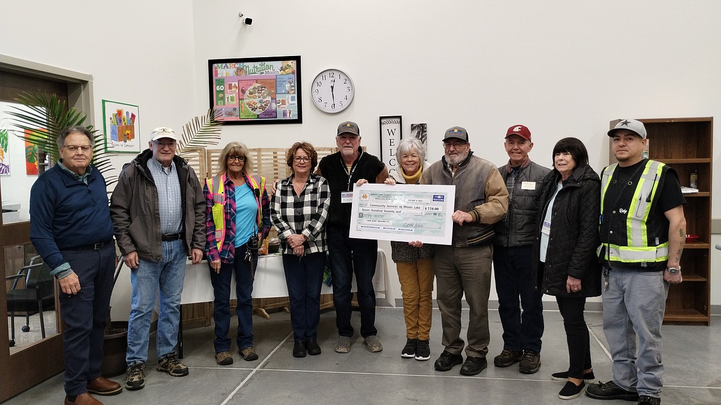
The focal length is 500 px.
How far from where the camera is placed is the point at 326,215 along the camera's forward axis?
3824 millimetres

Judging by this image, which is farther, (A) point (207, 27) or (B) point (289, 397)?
(A) point (207, 27)

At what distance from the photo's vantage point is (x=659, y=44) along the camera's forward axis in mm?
4918

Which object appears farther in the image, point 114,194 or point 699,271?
point 699,271

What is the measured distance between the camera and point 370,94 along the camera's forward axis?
538cm

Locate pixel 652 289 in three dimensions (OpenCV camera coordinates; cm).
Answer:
(162, 48, 279)

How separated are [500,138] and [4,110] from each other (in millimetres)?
4283

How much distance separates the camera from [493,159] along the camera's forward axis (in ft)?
17.3

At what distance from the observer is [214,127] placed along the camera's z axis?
541 cm

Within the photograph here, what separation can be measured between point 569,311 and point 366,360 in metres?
1.57

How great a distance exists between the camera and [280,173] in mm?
5109

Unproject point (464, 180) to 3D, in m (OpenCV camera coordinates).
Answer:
(0.72, -0.16, 3.49)

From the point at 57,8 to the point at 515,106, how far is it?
413cm

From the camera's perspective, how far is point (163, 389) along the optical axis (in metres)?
3.38

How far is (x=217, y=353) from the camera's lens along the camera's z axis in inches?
152

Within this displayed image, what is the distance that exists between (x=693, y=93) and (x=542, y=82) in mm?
1418

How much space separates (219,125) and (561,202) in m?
3.80

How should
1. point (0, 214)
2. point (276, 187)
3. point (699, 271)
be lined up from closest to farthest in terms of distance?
1. point (0, 214)
2. point (276, 187)
3. point (699, 271)

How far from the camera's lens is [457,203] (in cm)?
350

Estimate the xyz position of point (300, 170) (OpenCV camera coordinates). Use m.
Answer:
(-0.45, -0.24, 3.77)

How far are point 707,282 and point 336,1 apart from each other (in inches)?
181

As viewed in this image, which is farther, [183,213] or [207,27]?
[207,27]

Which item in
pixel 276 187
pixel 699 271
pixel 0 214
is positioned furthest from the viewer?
pixel 699 271
